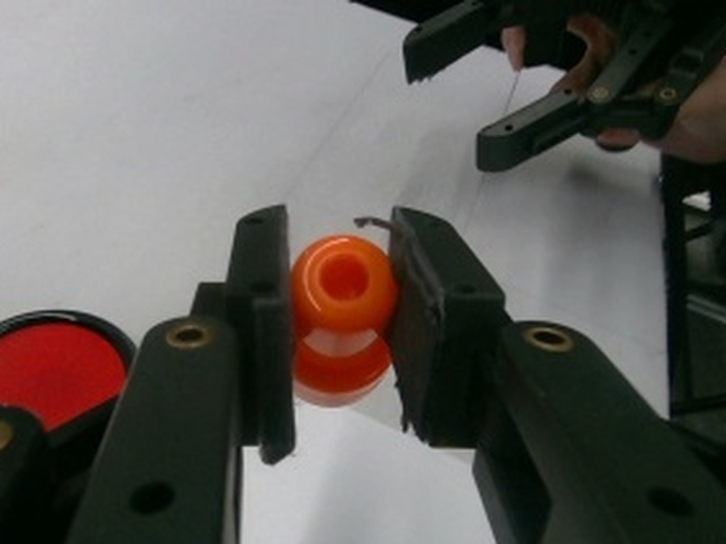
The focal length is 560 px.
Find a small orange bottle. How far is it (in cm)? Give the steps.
Location: (342, 278)
Endpoints: (343, 237), (343, 404)
Size in the image = 404 − 237 = 167 px
Real size ≈ 3.4 cm
Depth = focal length × real size / size in the image = 560 × 3.4 / 167 = 11.4 cm
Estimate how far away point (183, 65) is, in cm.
34.9
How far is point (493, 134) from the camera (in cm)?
21.9
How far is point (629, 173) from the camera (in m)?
0.354
